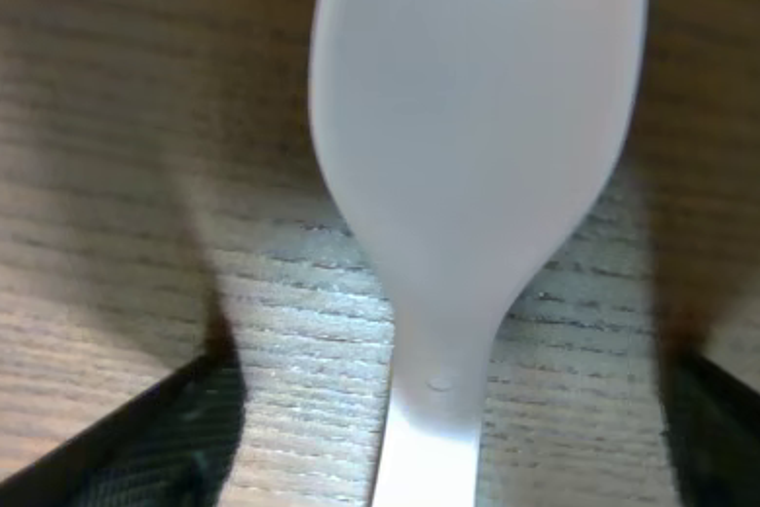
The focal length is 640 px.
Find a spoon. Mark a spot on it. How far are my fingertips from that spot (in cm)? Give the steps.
Where the fingertips would meet: pixel (438, 389), depth: about 9.5 cm
Spoon: pixel (476, 39), depth: about 6.2 cm
Ahead = object depth - fingertip depth = 6.2 - 9.5 = -3.3 cm
Right of the fingertips: about 0.4 cm
Down from the fingertips: about -4.6 cm
Straight-line distance = sqrt(ahead^2 + right^2 + down^2) = sqrt((-3.3)^2 + 0.4^2 + (-4.6)^2) = 5.7 cm
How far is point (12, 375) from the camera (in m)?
0.096
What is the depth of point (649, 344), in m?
0.092
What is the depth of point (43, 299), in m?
0.089
